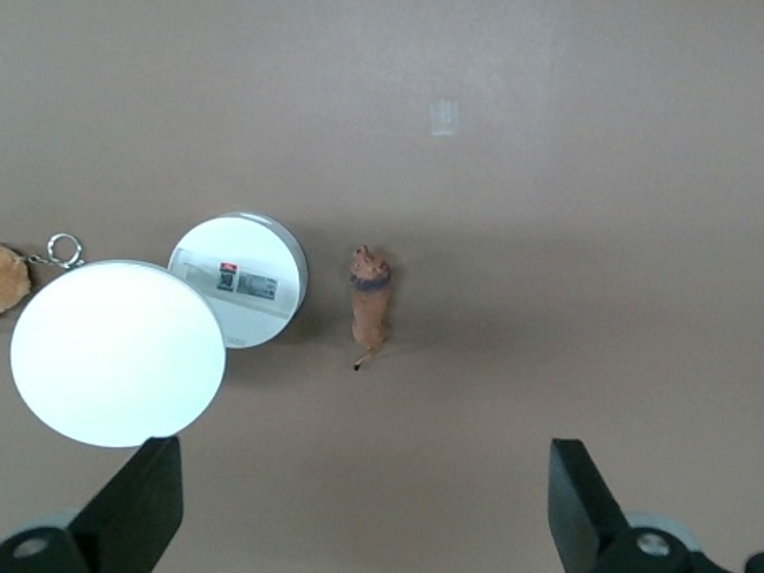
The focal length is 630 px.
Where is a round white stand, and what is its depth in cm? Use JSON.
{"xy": [117, 346], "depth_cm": 36.3}
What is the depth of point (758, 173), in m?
0.548
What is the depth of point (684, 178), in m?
0.551
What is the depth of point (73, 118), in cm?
55.9
